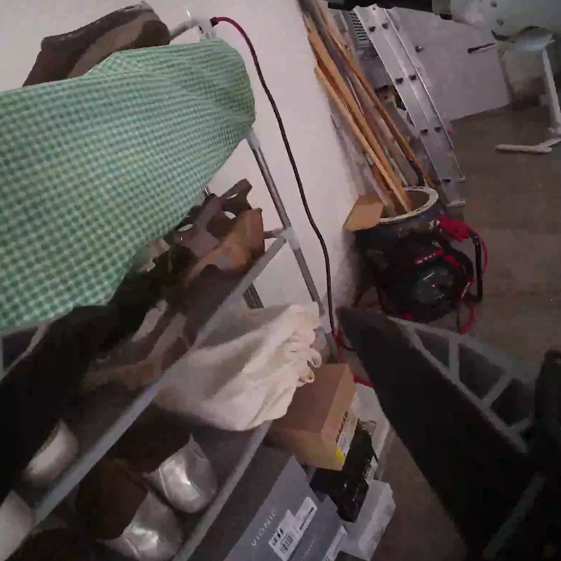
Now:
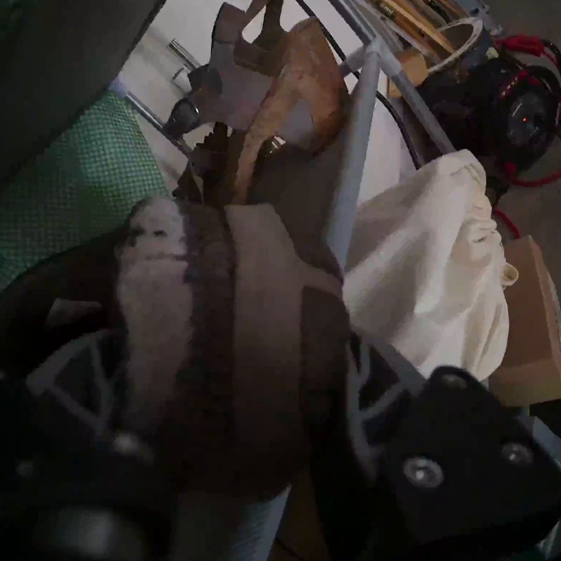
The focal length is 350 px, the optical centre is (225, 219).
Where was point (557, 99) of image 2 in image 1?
[467, 278]
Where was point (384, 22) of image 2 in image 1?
[362, 169]
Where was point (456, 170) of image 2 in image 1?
[298, 312]
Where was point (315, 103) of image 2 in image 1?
[237, 256]
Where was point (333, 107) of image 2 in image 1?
[246, 260]
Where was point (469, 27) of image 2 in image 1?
[426, 196]
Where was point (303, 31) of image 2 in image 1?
[248, 216]
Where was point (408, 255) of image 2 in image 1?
[253, 344]
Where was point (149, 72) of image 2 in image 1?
hidden
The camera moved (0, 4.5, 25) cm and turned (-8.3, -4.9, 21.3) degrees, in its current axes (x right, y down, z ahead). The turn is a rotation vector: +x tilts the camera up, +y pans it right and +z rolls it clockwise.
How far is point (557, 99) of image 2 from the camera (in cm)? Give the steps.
Same point in image 1: (467, 278)
Lens distortion: too large to triangulate
Estimated depth ≈ 78.3 cm
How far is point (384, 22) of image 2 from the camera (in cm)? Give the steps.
Same point in image 1: (362, 169)
Lens distortion: too large to triangulate
Estimated depth ≈ 122.0 cm
